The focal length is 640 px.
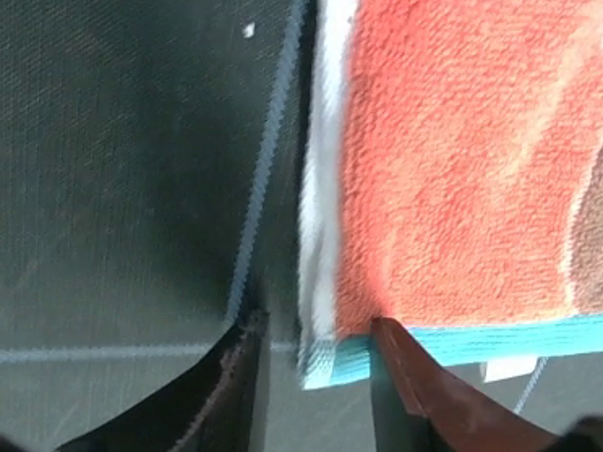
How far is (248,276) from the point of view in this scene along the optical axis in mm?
143

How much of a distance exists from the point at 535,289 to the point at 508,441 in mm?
94

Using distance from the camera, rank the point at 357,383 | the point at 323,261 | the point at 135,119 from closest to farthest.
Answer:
the point at 135,119, the point at 323,261, the point at 357,383

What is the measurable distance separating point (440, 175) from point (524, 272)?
4.0cm

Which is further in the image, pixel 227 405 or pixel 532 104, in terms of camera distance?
pixel 532 104

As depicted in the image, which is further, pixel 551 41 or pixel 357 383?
pixel 357 383

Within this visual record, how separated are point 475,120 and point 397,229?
2.8cm

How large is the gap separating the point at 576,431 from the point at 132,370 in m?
0.126

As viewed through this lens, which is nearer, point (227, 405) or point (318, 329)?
point (227, 405)

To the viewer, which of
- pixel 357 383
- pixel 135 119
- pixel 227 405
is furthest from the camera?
pixel 357 383

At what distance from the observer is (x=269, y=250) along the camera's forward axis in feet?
0.462

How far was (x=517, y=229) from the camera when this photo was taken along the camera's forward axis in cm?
15.0

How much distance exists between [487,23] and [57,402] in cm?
12.2

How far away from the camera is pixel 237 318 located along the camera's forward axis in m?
0.148

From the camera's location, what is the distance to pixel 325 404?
0.566ft

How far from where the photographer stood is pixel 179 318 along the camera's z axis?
0.468 ft

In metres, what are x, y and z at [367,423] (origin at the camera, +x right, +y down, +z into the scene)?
(0.019, 0.058, 0.182)

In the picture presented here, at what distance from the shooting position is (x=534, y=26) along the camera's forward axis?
126 millimetres

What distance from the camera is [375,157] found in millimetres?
130

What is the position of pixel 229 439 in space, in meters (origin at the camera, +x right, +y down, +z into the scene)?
(-0.010, 0.029, 0.085)

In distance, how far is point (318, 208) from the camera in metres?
0.135

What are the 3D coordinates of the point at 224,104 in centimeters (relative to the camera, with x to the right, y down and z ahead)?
(-1.4, -2.3, 12.1)

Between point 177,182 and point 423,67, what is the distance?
0.173ft
